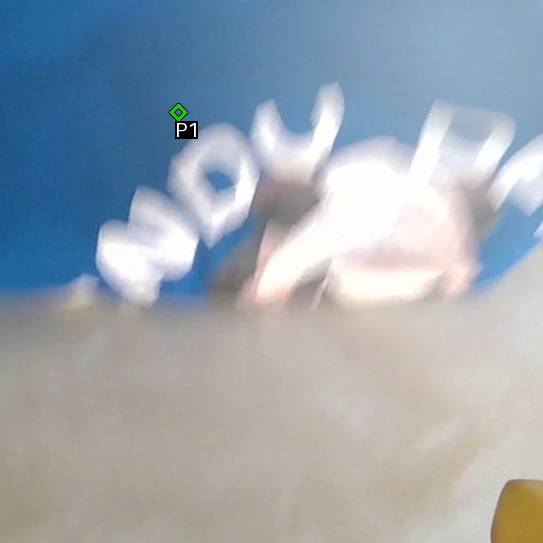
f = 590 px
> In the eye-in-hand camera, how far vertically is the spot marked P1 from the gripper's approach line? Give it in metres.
To bring the jaws onto the spot marked P1 vertically in the wrist view, the gripper should travel 0.041 m up.
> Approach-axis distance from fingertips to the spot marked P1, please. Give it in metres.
Along where the gripper points, the separation between its tips and the spot marked P1 is 0.132 m.
